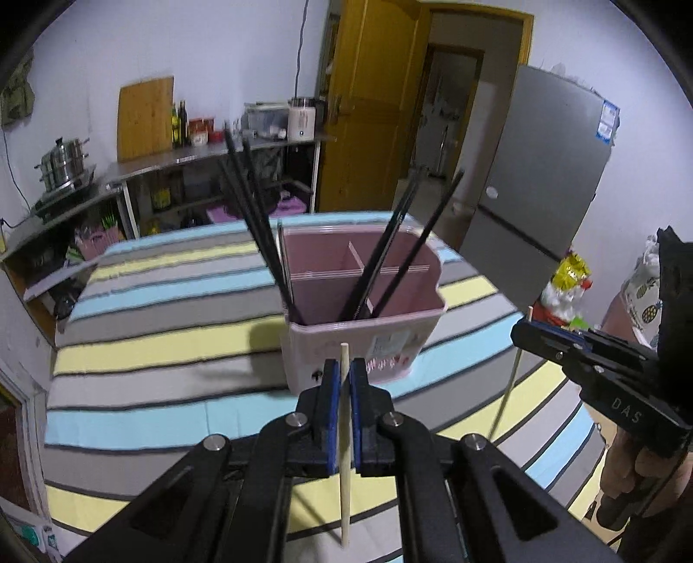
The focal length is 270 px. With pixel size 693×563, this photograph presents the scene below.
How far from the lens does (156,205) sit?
3.634 ft

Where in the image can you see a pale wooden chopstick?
(345, 485)

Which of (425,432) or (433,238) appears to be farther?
(433,238)

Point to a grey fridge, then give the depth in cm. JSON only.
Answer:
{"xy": [550, 182], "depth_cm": 76.6}

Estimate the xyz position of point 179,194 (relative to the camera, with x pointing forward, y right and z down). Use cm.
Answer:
(118.8, -89.8, -56.8)

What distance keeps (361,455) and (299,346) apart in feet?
0.482

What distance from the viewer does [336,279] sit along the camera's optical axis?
22.7 centimetres

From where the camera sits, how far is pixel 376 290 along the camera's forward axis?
0.812 ft

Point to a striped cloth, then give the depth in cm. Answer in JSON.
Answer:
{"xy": [173, 346], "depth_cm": 27.4}

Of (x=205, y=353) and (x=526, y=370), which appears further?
(x=526, y=370)

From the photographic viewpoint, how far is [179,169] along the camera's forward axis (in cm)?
112.2

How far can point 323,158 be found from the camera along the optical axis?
1.447 meters

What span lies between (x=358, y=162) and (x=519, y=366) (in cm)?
168.5

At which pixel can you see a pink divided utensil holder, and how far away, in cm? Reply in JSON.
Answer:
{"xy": [390, 346], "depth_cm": 24.4}

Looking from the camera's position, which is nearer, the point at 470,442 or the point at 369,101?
the point at 470,442

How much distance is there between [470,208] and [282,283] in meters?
3.005

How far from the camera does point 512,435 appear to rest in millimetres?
244

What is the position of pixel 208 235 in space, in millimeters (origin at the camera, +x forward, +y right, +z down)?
(479, -269, -124)

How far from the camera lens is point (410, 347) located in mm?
259

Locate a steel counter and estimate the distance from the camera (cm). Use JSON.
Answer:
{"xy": [195, 152], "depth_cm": 94.3}

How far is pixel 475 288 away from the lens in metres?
0.431

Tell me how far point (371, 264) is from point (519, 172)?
109.4cm
